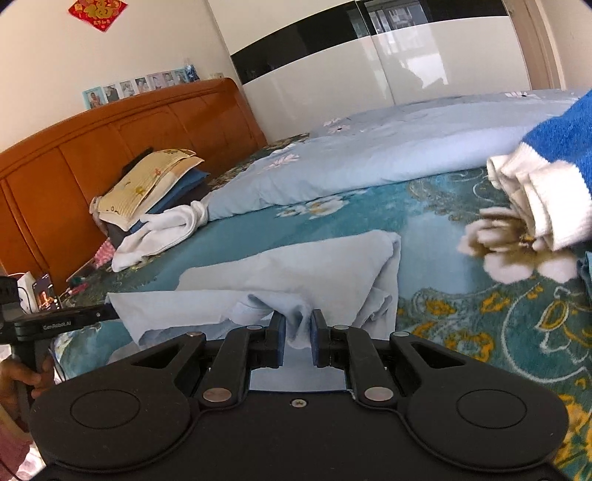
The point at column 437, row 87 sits 1459 mm from the camera.
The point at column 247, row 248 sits 496 mm from the camera.
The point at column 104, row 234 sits 865 mm from the camera.
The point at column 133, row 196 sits 791 mm from the camera.
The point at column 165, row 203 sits 879 mm from the camera.
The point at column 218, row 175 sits 1429 mm from the camera.
